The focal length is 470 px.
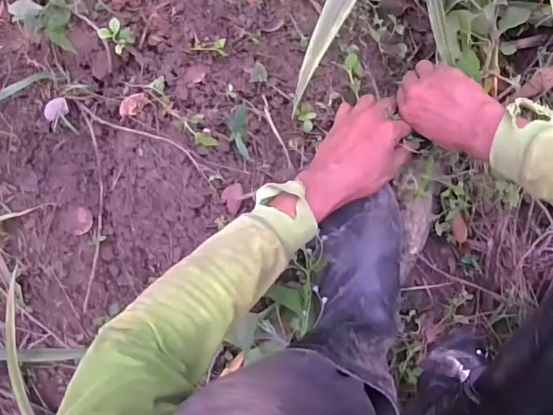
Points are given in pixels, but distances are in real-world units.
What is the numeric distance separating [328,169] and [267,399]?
0.27 m

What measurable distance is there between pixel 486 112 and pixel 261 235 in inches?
10.01

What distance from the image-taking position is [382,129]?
1.567ft

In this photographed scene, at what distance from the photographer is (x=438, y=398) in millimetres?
587

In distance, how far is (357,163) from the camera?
0.47 m

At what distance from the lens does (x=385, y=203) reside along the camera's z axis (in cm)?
52.9

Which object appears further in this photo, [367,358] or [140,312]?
[367,358]

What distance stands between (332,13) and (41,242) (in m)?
0.49

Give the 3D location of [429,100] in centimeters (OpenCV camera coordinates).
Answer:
(16.5, -11.2, 47.6)

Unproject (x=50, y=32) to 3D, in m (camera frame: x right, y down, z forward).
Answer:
(-0.269, -0.186, 0.473)

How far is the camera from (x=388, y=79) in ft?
1.94

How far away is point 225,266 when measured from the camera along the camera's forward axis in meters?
0.42

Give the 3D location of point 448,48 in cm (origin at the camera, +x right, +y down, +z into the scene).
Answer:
(20.1, -18.0, 49.7)

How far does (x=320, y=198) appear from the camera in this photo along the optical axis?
46.4cm

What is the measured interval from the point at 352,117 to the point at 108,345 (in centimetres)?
34.7

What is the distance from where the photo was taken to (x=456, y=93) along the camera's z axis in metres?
0.46

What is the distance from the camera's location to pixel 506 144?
398mm

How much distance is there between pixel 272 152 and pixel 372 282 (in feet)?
0.63

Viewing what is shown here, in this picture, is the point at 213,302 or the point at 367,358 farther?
the point at 367,358

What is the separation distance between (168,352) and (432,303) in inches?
15.91
